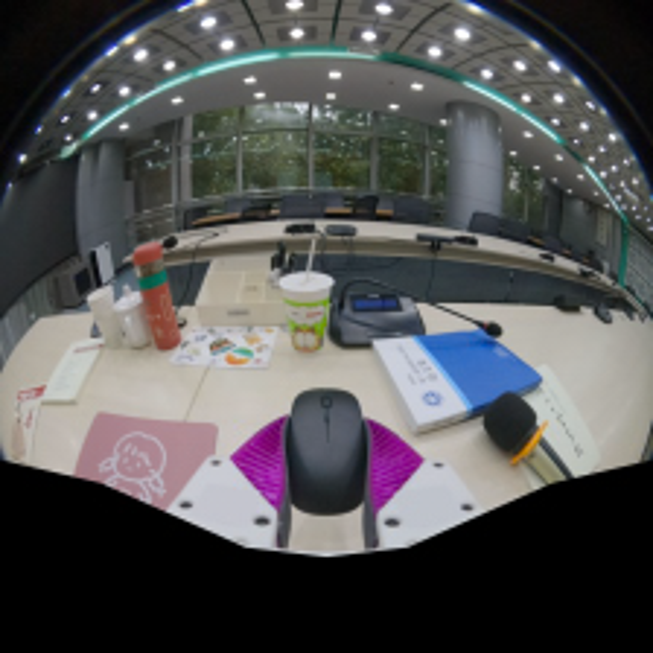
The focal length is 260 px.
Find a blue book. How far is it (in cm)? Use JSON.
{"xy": [462, 371], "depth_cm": 38.5}
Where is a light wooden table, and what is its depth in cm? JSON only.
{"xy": [292, 386], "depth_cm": 39.8}
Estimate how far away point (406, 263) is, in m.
1.778
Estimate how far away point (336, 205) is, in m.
4.058
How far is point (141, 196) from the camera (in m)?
3.638
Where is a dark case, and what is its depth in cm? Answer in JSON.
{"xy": [374, 313], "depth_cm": 52.7}
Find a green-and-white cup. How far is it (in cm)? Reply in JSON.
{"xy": [307, 307], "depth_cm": 41.4}
